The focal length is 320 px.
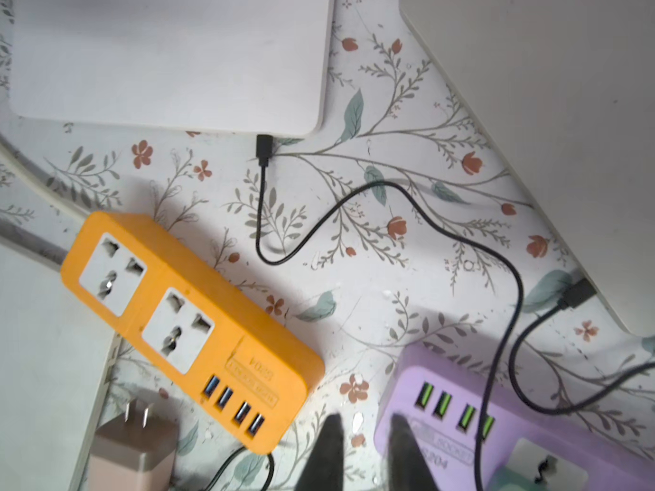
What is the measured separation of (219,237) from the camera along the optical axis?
0.705 ft

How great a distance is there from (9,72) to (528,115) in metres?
0.349

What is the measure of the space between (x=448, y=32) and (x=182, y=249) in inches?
7.69

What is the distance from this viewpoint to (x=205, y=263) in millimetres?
216

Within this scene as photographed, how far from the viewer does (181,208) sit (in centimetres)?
22.3

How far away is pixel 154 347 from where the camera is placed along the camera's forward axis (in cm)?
19.0

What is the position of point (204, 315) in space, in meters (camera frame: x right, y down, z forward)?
(-0.066, 0.036, 0.182)

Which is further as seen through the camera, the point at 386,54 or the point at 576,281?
the point at 386,54

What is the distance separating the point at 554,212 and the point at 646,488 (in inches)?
4.89

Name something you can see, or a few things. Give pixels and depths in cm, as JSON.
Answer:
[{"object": "tan charger", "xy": [130, 467], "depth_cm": 20.0}, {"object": "orange power strip", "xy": [191, 329], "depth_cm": 18.4}, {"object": "purple strip", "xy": [530, 434], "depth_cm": 13.7}]

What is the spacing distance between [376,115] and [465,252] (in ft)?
0.298

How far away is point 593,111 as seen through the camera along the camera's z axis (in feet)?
0.480

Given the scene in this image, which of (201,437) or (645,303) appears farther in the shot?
(201,437)

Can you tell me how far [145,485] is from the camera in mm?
200

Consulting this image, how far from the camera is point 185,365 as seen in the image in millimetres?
185

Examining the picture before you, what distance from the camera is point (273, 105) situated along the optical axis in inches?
7.51

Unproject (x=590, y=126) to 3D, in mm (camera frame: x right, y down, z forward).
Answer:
(132, -56, 147)

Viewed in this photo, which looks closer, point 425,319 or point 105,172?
point 425,319
